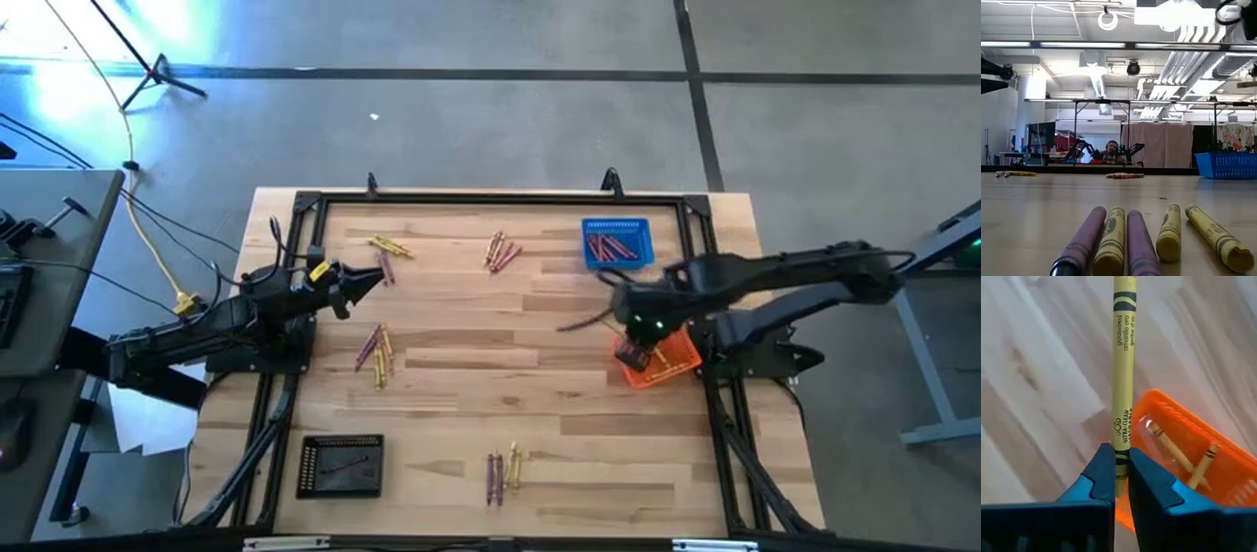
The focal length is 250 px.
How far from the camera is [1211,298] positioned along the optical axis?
234 mm

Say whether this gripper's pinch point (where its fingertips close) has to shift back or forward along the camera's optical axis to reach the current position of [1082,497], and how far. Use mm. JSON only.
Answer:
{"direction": "back", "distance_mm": 47}

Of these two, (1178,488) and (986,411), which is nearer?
(1178,488)

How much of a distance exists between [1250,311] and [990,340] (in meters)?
0.26

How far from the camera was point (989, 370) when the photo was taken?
0.26 metres

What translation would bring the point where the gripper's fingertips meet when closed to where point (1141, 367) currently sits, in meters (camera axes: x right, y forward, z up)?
(0.019, 0.140, 0.065)

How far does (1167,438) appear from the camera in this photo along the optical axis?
25.6 cm

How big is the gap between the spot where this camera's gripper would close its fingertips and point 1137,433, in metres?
0.15

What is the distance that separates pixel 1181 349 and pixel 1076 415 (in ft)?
0.41

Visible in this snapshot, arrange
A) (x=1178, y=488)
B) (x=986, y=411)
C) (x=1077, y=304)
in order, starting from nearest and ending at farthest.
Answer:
(x=1178, y=488)
(x=1077, y=304)
(x=986, y=411)

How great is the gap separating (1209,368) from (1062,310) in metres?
0.15

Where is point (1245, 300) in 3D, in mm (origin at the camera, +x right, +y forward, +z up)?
(115, 233, 103)

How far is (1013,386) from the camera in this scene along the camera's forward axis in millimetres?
262

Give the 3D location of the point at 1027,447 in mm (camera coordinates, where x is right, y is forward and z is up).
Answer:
(-103, 274, -37)

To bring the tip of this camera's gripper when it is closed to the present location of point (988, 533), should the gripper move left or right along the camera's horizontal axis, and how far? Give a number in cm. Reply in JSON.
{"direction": "left", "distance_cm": 2.3}

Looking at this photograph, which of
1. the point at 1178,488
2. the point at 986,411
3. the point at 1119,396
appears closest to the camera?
the point at 1178,488

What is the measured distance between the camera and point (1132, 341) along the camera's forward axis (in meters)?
0.10

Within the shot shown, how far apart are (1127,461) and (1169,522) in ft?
0.13

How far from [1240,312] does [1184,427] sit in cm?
11.8

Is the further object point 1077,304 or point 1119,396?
point 1077,304

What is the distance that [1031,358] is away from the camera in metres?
0.26

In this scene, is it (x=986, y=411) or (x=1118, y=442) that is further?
(x=986, y=411)

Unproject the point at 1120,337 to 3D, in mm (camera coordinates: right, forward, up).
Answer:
(1, 92, 28)

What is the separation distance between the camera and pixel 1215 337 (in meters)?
0.24

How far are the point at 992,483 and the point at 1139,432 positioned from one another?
18.4 cm

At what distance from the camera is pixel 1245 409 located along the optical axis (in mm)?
250

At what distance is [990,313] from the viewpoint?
0.25 meters
